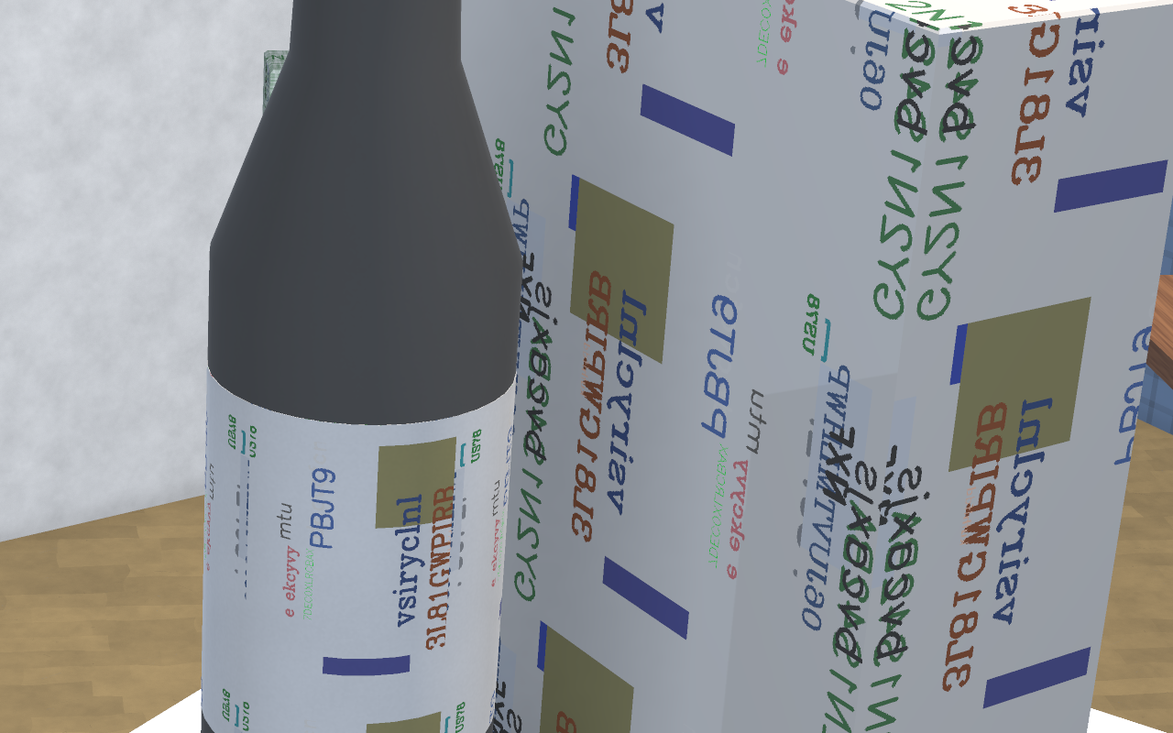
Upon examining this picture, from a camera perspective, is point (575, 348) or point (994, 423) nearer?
point (994, 423)

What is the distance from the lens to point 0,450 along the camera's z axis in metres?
3.677

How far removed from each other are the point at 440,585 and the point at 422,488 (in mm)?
22

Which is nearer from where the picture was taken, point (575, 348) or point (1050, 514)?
point (1050, 514)

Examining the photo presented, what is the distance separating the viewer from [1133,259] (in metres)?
0.492

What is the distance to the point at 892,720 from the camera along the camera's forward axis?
1.630 feet

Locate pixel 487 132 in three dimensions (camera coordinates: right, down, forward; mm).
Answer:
(-21, -49, 557)

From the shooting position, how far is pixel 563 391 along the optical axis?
550 mm

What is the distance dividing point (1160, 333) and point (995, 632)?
0.455m

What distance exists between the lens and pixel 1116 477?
0.512 metres

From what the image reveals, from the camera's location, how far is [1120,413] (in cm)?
50.6

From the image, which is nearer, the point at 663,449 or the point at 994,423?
the point at 994,423

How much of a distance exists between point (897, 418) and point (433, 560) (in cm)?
9.7

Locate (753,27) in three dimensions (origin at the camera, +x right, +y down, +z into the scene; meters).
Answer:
(0.030, -0.061, 0.481)

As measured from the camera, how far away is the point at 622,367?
0.532 meters

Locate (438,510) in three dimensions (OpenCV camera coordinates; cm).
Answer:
(-2.8, 2.7, 50.5)

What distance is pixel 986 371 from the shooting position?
18.84 inches

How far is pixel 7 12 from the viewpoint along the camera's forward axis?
3457mm

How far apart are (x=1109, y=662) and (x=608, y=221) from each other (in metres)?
3.204

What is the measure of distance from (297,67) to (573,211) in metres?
0.073

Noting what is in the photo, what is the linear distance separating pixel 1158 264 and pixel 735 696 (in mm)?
116
